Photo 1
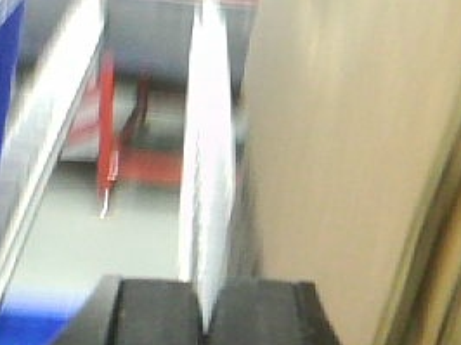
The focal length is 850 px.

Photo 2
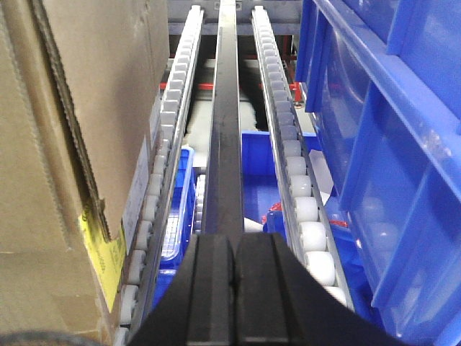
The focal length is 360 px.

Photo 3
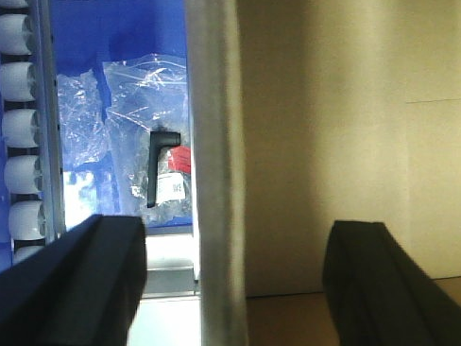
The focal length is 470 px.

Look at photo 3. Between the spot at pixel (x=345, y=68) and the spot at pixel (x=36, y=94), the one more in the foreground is the spot at pixel (x=345, y=68).
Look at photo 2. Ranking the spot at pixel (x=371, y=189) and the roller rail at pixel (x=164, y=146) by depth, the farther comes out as the roller rail at pixel (x=164, y=146).
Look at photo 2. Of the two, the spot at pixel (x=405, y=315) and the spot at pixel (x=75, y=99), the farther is the spot at pixel (x=405, y=315).
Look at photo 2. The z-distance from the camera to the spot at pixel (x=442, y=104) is 19.3 cm.
